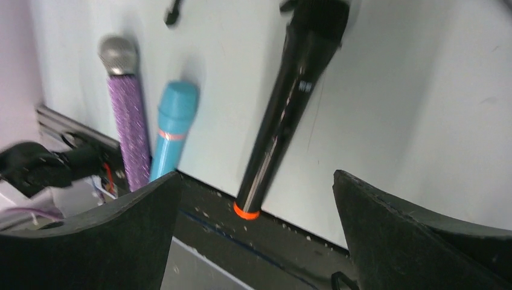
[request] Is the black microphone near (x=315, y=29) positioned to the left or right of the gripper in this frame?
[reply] right
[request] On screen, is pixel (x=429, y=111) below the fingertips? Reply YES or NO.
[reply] NO
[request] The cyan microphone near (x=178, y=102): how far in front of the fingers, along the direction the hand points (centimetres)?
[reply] 15.8
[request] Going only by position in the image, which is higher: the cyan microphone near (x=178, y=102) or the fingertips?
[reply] the cyan microphone near (x=178, y=102)
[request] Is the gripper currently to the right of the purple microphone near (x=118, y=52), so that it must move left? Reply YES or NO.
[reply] YES
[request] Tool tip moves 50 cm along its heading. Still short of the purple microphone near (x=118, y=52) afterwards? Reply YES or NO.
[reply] NO
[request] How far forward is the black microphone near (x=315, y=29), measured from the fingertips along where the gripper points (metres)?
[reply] 0.117
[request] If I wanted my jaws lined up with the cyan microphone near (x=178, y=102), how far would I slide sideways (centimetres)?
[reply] 9.6 to the left
